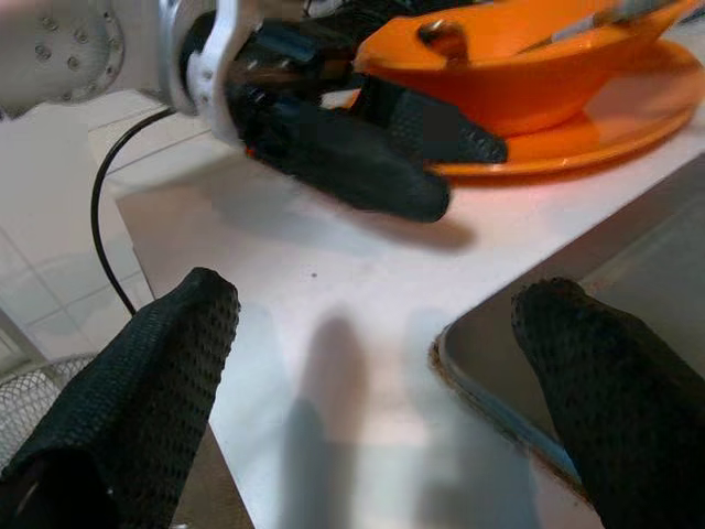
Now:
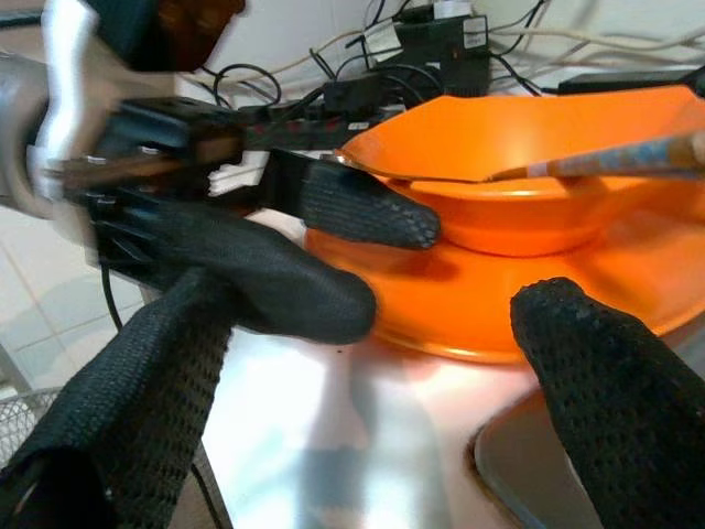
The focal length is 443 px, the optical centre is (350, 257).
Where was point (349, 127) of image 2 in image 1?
hidden
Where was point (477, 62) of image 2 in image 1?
out of view
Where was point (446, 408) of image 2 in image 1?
[414, 314]
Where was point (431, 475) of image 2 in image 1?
[396, 374]
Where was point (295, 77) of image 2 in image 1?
hidden
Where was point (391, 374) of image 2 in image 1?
[361, 289]
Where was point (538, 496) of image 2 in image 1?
[499, 381]
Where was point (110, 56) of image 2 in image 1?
out of view
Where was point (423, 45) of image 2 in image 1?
out of view
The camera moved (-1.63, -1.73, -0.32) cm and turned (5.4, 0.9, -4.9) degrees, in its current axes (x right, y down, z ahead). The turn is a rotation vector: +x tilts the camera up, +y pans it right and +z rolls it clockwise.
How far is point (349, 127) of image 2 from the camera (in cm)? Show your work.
Match in image 1: hidden, so can't triangulate
Estimated depth ~ 49.7 cm
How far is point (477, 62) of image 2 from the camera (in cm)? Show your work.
Match in image 1: out of view, so can't triangulate
Estimated depth ~ 61.0 cm
